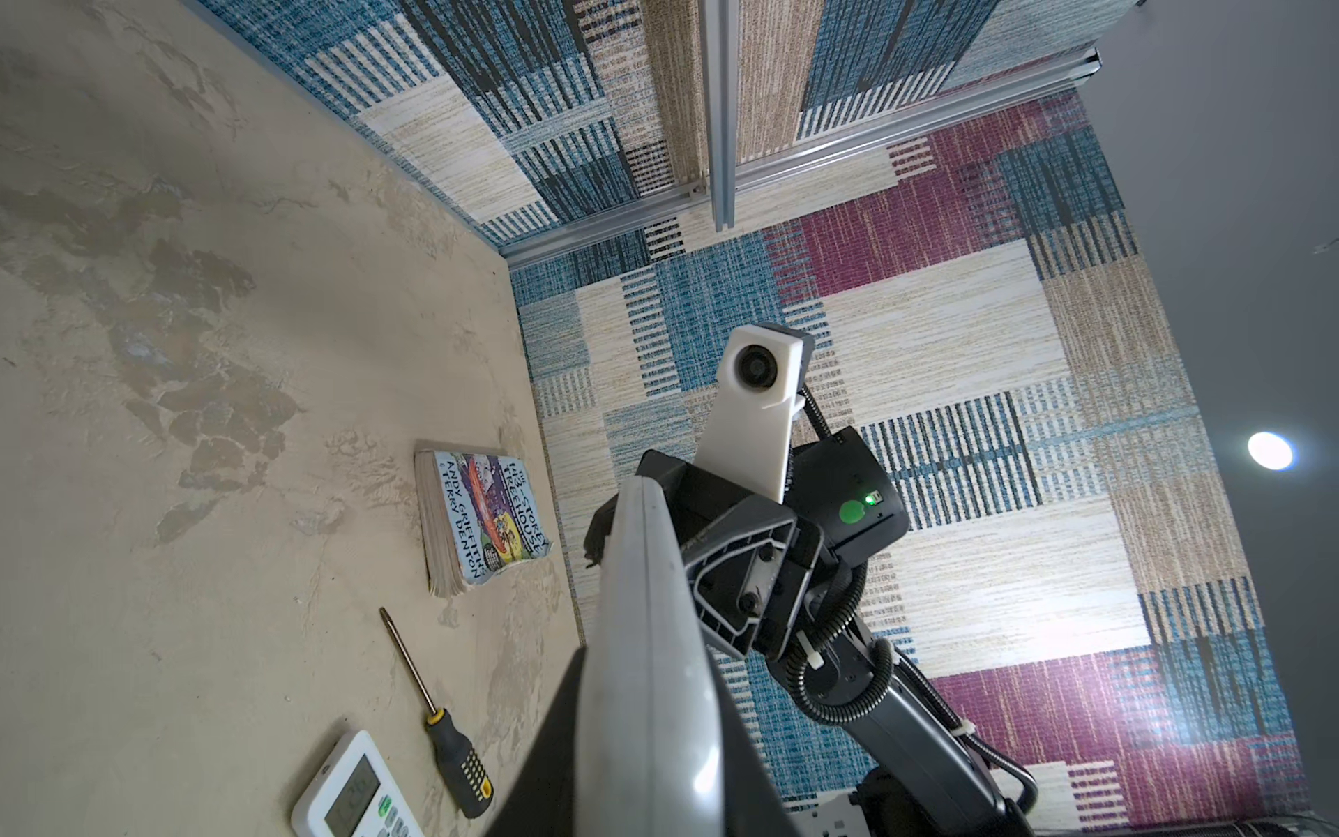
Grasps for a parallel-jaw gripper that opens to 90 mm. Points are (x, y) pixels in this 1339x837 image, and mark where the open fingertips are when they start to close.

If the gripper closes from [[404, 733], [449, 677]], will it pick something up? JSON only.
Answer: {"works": false, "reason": "misses"}

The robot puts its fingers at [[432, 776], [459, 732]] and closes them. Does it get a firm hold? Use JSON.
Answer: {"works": true}

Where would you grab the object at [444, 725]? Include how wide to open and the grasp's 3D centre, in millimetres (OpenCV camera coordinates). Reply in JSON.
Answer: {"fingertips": [[425, 791], [466, 725]], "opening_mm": 64, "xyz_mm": [-166, 280, 398]}

